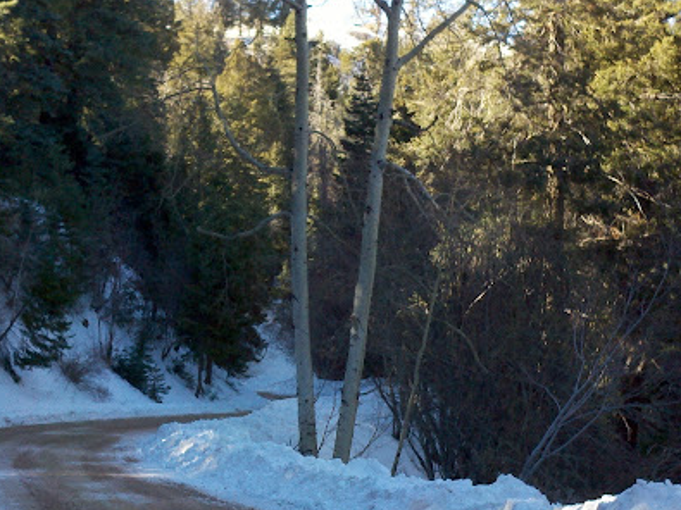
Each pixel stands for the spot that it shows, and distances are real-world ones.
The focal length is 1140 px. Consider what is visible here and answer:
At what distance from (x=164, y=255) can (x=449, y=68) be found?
32629 millimetres

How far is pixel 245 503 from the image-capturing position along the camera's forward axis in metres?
13.7

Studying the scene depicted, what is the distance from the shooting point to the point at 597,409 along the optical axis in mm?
22148

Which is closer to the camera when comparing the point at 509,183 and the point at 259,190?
the point at 509,183

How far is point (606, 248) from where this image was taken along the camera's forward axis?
29.3 m

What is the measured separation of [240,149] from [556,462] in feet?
32.1

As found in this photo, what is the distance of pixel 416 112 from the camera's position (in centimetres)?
2800

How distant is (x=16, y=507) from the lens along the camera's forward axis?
12746mm

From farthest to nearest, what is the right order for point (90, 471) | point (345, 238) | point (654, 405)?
1. point (345, 238)
2. point (654, 405)
3. point (90, 471)

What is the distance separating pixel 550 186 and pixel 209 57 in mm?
13463

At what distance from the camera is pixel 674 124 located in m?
29.2

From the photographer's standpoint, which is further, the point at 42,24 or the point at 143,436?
the point at 42,24

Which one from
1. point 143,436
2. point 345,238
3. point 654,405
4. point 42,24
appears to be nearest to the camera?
point 654,405

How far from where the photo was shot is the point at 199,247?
54325 mm

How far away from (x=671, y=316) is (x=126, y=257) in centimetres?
3464

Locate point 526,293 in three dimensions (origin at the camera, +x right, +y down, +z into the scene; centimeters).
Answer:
(382, 81, 2340)

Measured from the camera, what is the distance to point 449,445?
2451cm

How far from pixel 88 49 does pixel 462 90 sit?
24.3m

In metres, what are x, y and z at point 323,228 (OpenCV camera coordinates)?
(-0.50, -0.75, 33.14)

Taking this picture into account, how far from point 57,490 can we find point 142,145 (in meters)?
34.0

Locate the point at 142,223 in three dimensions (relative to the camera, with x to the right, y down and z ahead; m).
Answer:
(-9.65, -1.52, 55.74)

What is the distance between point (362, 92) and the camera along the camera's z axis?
4676 cm

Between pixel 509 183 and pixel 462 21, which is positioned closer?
pixel 462 21
